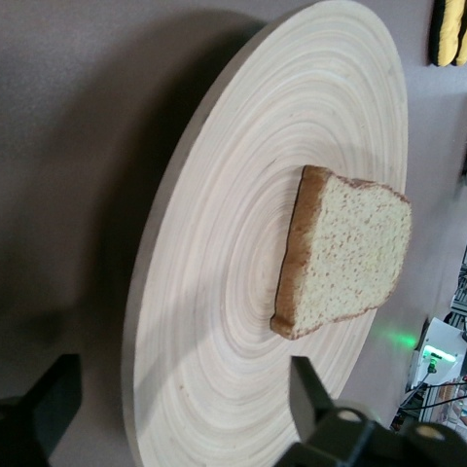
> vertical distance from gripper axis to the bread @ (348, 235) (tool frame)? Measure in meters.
up: 0.054 meters
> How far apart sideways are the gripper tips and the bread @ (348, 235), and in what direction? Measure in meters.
right: 0.111 meters
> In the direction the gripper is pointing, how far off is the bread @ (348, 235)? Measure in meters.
0.113 meters
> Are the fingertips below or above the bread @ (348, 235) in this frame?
below
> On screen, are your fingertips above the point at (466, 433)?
yes
